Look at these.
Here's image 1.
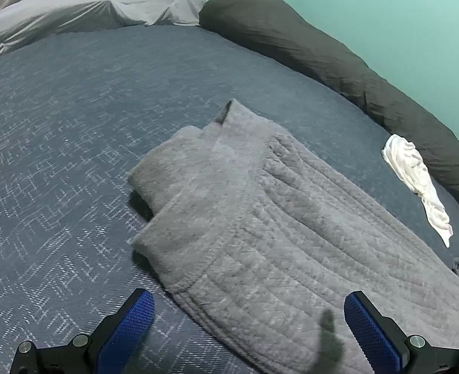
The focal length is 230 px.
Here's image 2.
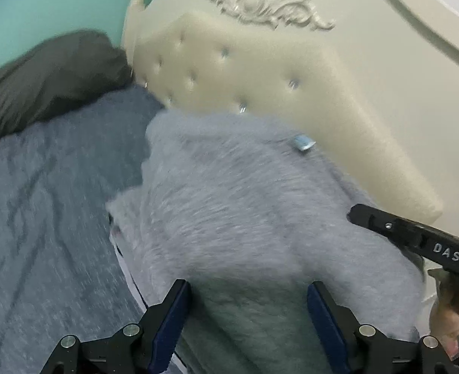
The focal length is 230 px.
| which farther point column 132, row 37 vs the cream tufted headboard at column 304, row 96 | Point column 132, row 37 |
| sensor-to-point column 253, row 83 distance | 47 cm |
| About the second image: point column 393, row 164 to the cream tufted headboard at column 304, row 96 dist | 20 cm |
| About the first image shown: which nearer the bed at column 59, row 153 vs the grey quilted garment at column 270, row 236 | The grey quilted garment |
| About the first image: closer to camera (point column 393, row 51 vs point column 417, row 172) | Point column 417, row 172 |
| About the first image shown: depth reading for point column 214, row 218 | 13 cm |
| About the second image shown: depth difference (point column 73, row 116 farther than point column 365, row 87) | 30 cm |
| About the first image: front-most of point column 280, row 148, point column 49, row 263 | Point column 49, row 263 |
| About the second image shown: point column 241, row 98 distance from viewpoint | 50 cm |
